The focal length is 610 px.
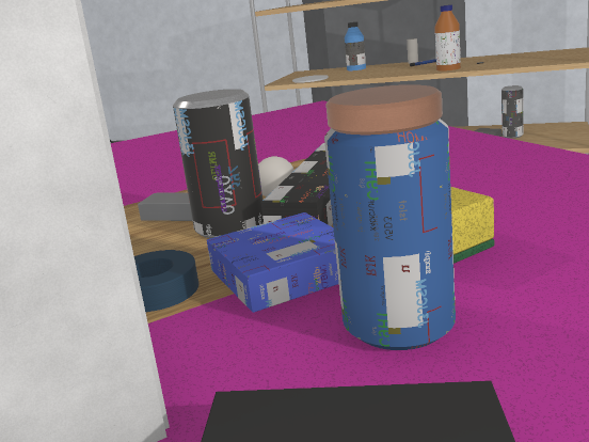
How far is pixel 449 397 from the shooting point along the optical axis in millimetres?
265

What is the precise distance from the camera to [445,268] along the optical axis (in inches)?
13.14

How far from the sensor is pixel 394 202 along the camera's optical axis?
1.014 feet

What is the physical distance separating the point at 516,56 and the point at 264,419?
5.309ft

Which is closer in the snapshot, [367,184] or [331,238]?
[367,184]

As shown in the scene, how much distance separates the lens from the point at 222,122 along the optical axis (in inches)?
19.33

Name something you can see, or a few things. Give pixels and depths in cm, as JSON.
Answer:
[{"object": "block", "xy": [165, 207], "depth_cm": 58.7}, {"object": "jar", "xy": [392, 214], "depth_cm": 31.2}, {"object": "can", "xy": [220, 160], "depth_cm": 50.1}]

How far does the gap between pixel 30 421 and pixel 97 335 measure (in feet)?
0.15

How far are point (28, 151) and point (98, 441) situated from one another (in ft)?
0.45

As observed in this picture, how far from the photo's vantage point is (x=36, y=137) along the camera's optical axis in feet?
0.76

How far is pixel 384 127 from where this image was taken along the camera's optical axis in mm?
299

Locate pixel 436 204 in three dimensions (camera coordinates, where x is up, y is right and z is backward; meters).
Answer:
(0.009, 0.074, -0.317)

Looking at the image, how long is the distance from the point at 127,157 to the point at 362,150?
0.65m

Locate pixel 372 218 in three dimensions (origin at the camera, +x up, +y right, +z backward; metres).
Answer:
(0.002, 0.040, -0.315)

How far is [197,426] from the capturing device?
30.3 cm

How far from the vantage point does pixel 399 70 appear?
5.445ft
